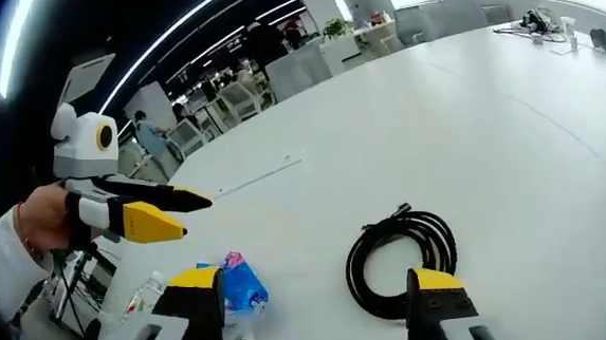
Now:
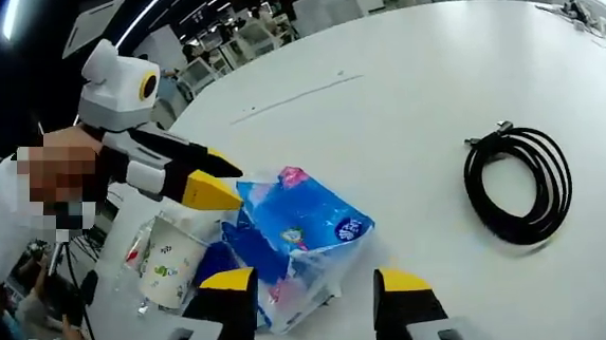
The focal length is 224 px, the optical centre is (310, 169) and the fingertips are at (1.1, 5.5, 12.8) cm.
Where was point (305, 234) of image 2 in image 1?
[233, 302]
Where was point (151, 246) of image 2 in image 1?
[144, 301]
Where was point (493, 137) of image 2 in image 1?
[387, 222]
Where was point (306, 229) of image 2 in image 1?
[235, 298]
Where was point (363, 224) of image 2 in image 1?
[264, 298]
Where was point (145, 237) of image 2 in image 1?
[141, 295]
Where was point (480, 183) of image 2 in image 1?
[362, 268]
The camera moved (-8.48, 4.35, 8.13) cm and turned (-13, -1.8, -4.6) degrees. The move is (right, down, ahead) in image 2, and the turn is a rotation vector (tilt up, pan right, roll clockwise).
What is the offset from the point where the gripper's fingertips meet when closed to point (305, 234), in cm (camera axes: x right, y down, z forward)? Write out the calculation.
Same point in image 1: (233, 302)
Lens distortion: too large to triangulate
Depth ≈ 15.8 cm
Right of the camera = (x - centre x) · depth / focal length = (305 - 310) · 15.8 / 224 = -0.4 cm
Down from the camera = (y - centre y) · depth / focal length = (234 - 169) · 15.8 / 224 = 4.6 cm
From the fingertips = (right, down, depth) - fingertips = (-0.4, 4.6, 15.8) - (1.1, 5.5, 12.8) = (-1.5, -0.9, 3.0) cm
Between the fingers? no
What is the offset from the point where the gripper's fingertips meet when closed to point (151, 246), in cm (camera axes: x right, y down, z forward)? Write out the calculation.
Same point in image 1: (144, 301)
Lens distortion: too large to triangulate
Depth ≈ 16.5 cm
Right of the camera ≈ -15.2 cm
Down from the camera ≈ 7.4 cm
From the fingertips = (right, down, depth) - fingertips = (-15.2, 7.4, 16.5) - (1.1, 5.5, 12.8) = (-16.3, 1.9, 3.7) cm
Between the fingers? no
